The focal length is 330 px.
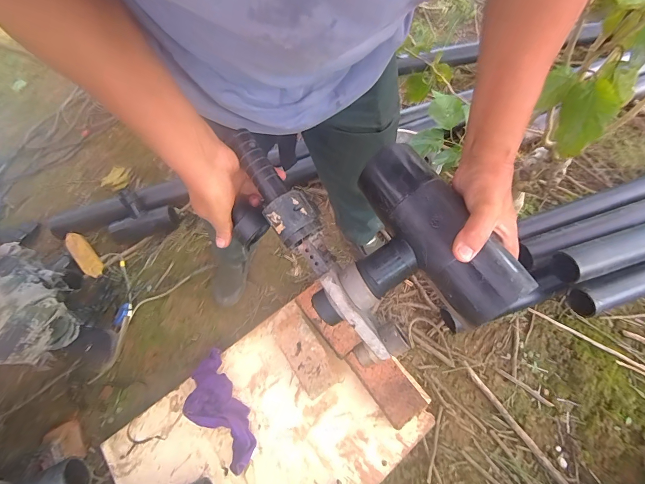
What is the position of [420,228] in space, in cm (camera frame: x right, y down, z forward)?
(11.0, -1.5, 36.4)

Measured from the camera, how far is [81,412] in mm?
922

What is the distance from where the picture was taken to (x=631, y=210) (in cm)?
94.5

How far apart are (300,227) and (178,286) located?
2.889ft

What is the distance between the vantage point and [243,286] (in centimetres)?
107.7

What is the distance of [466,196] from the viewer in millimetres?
359

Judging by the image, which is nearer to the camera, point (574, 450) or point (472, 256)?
point (472, 256)

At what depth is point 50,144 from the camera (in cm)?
140.9

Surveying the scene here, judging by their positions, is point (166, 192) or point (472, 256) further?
point (166, 192)

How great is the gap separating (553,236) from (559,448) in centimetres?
56.4

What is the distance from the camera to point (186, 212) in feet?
4.12

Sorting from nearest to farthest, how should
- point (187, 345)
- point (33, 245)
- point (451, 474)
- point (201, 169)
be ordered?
point (201, 169)
point (451, 474)
point (187, 345)
point (33, 245)

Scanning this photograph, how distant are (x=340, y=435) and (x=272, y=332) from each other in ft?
1.10

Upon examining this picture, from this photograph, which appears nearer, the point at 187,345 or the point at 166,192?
the point at 187,345

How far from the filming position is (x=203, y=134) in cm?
36.3

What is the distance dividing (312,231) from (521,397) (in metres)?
0.89

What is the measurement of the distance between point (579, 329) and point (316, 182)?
1.01m

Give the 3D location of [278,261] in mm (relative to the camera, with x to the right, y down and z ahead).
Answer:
(-154, 68, 1151)

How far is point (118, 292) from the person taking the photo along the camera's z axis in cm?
109.5

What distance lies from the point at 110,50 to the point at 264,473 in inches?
37.07

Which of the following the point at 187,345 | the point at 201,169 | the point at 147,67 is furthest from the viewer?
the point at 187,345

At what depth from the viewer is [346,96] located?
47.2 cm

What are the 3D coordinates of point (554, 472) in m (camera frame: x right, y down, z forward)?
(0.584, 0.580, 0.821)
